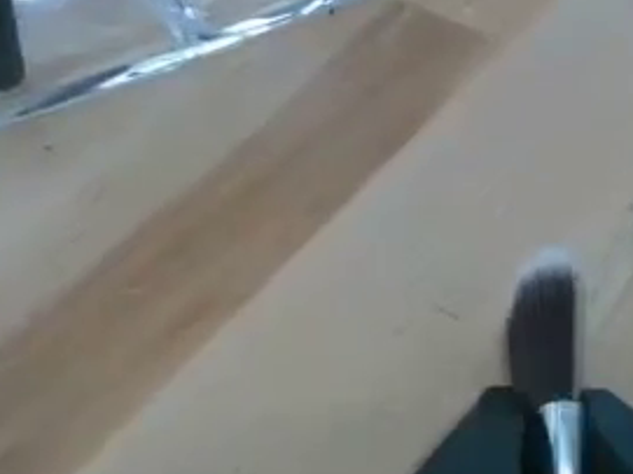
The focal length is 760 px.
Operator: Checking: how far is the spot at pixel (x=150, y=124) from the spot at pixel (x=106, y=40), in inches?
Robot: Just about 1.0 in.
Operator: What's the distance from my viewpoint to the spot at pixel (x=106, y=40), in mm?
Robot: Depth: 155 mm.
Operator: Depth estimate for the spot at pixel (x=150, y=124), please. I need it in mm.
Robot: 139 mm from the camera.
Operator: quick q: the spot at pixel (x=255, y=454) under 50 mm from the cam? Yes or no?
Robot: No.
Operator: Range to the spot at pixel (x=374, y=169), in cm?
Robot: Estimated at 12.4 cm.
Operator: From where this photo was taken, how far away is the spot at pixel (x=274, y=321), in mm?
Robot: About 111 mm.
